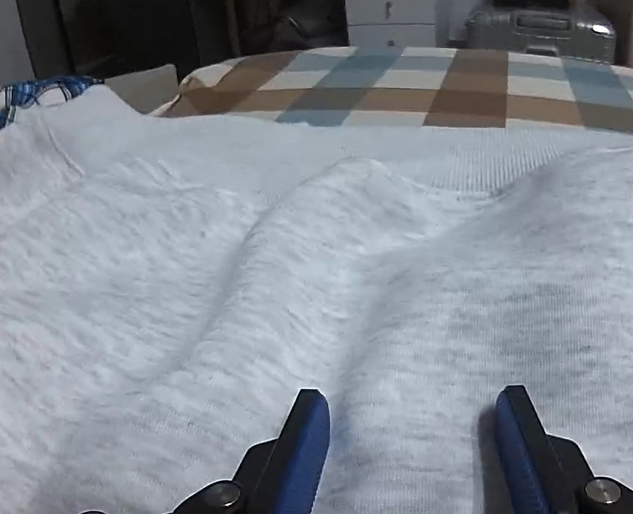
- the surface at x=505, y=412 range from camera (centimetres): 9
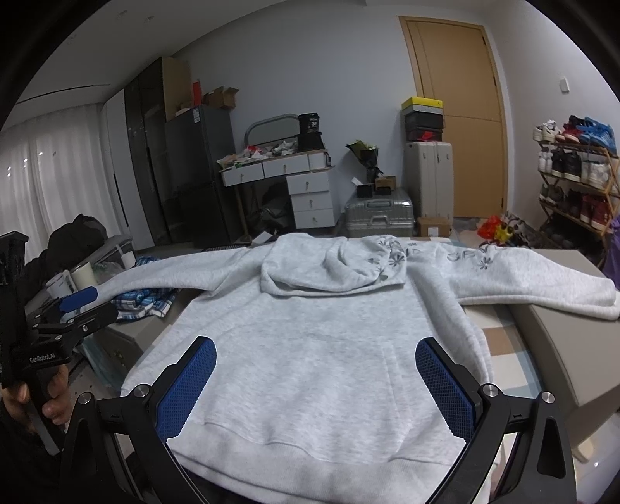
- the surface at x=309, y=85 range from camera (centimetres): 180
